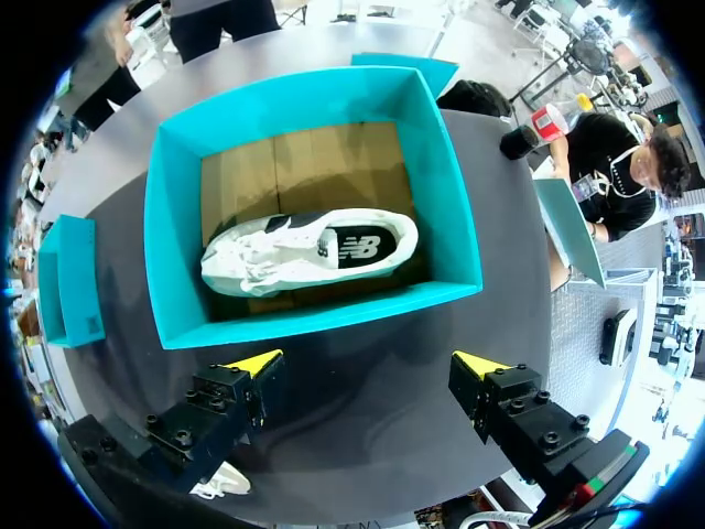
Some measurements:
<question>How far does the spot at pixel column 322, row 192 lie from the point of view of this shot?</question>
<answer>approx. 33.7 centimeters</answer>
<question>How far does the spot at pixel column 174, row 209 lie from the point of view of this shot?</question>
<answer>approx. 23.1 centimeters</answer>
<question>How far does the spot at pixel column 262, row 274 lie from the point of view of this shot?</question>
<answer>approx. 23.8 centimeters</answer>
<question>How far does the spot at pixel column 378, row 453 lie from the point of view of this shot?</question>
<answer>approx. 35.5 centimeters</answer>
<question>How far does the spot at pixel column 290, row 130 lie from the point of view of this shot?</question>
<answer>approx. 31.9 centimeters</answer>
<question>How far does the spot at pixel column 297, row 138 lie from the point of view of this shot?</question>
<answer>approx. 32.8 centimeters</answer>
